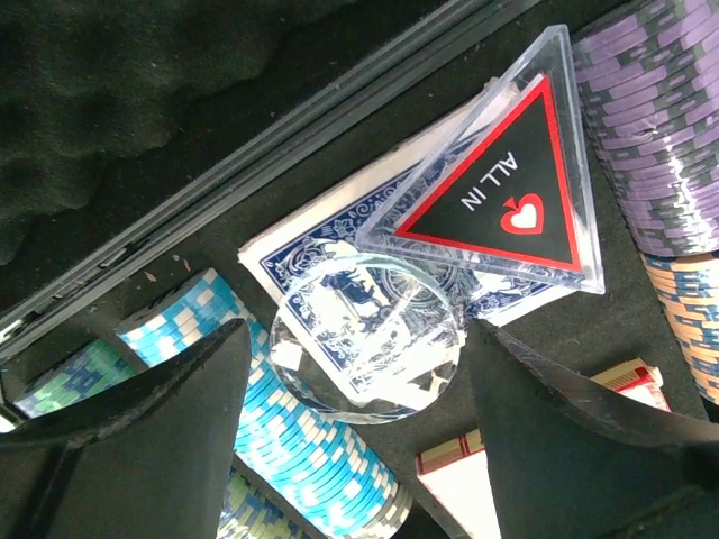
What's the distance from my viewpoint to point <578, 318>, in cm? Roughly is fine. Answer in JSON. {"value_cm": 16}
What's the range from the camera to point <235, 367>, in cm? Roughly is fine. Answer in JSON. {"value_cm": 13}
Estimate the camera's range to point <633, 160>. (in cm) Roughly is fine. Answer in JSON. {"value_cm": 13}
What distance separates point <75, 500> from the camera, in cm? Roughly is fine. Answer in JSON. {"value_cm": 6}
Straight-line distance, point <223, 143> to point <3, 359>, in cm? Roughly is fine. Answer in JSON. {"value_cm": 12}
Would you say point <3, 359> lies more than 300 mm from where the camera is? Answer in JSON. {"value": false}
